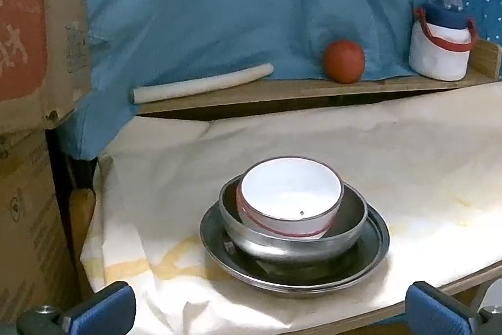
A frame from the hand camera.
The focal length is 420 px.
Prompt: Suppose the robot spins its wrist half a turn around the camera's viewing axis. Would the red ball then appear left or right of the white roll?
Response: left

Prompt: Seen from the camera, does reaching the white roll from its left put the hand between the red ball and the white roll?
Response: no

